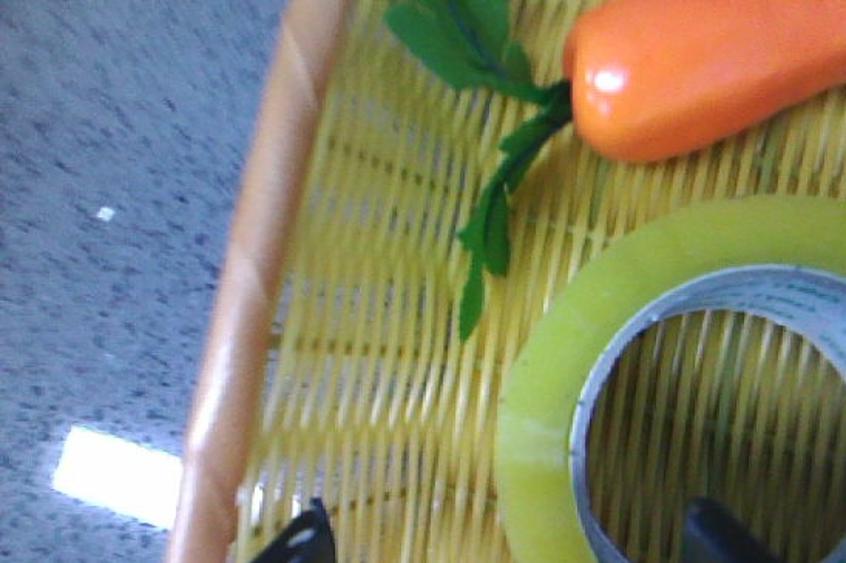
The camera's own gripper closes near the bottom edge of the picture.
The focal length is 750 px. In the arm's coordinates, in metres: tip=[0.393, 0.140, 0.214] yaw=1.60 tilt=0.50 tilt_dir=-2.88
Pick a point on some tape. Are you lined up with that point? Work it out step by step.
Tape: at (839, 273)
Where the gripper would land: (526, 533)
Error right in the picture ≈ 0.065 m
Error up in the picture ≈ 0.050 m
Picture right, in the arm's axes = (cos(yaw), sin(yaw)) = (cos(1.60), sin(1.60)) = (-0.029, 1.000)
Picture up, in the arm's axes = (-sin(yaw), cos(yaw)) = (-1.000, -0.029)
Move = error right · picture right + error up · picture up = 0.065 · (-0.029, 1.000) + 0.050 · (-1.000, -0.029) = (-0.052, 0.064) m
New position = tip + move = (0.393, 0.140) + (-0.052, 0.064) = (0.341, 0.204) m
Distance to move = √((-0.052)² + 0.064²) = 0.082 m
Lined up (within 0.02 m)? 0.082 ≥ 0.02, so no
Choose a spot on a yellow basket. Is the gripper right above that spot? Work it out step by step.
Yellow basket: at (345, 394)
Where the gripper would land: (526, 533)
Error right in the picture ≈ -0.044 m
Error up in the picture ≈ 0.031 m
Picture right, in the arm's axes = (cos(yaw), sin(yaw)) = (cos(1.60), sin(1.60)) = (-0.029, 1.000)
Picture up, in the arm's axes = (-sin(yaw), cos(yaw)) = (-1.000, -0.029)
Move = error right · picture right + error up · picture up = -0.044 · (-0.029, 1.000) + 0.031 · (-1.000, -0.029) = (-0.030, -0.045) m
New position = tip + move = (0.393, 0.140) + (-0.030, -0.045) = (0.363, 0.095) m
Distance to move = √((-0.030)² + (-0.045)²) = 0.054 m
Lined up (within 0.02 m)? 0.054 ≥ 0.02, so no
